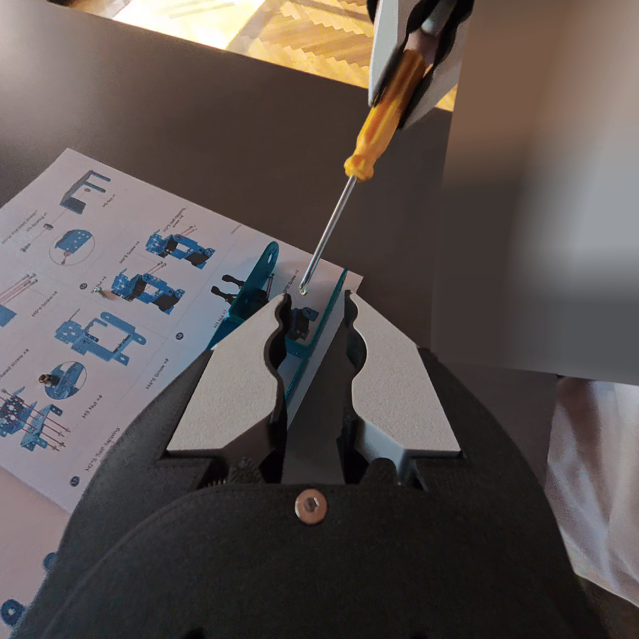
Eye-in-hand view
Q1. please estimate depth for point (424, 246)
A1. Roughly 21.2 centimetres

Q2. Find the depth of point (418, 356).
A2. Roughly 9.1 centimetres

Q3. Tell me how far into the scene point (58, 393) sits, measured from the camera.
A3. Roughly 17.0 centimetres

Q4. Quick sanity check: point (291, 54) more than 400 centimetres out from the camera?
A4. No

